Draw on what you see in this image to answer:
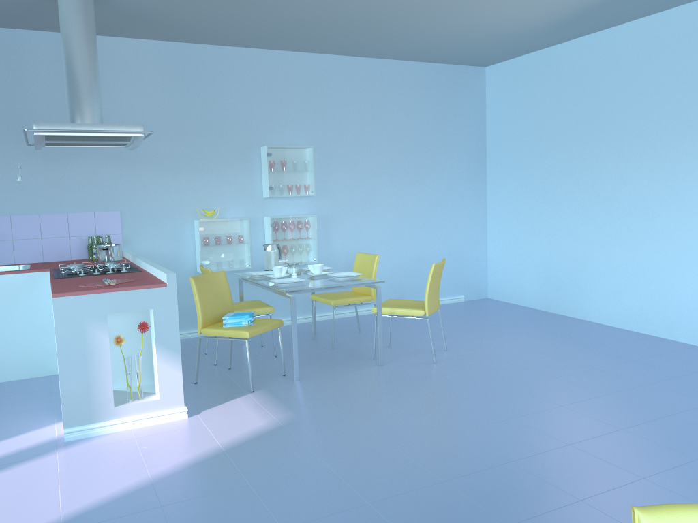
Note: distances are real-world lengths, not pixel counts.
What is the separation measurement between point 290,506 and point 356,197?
3.90 m

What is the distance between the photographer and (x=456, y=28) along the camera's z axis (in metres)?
4.91

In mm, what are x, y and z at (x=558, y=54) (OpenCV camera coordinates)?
(1920, -1895, 5538)

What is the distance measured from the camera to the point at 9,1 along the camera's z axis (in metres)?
3.89

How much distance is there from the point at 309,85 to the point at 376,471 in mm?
3941

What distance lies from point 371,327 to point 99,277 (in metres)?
2.55

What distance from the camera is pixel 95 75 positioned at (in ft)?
12.4

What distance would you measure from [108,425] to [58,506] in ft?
2.48

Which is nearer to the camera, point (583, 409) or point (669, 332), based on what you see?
point (583, 409)

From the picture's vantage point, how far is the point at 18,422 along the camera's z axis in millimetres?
3331

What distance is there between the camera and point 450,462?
8.72 feet

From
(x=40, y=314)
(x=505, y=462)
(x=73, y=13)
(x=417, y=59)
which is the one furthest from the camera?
(x=417, y=59)

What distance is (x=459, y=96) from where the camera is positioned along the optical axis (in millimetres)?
6335

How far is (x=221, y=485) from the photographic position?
2.51 meters

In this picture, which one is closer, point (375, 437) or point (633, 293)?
point (375, 437)

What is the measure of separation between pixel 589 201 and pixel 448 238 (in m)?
1.58

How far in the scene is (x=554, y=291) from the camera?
576cm

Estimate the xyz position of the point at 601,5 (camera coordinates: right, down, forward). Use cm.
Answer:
(185, -187, 442)

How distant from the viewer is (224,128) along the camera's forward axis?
525cm

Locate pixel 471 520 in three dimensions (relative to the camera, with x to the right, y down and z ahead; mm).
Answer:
(441, 935, 2179)

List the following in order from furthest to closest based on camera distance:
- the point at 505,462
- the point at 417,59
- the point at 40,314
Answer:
1. the point at 417,59
2. the point at 40,314
3. the point at 505,462

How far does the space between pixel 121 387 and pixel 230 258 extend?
75.1 inches

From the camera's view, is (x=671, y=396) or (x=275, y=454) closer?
(x=275, y=454)
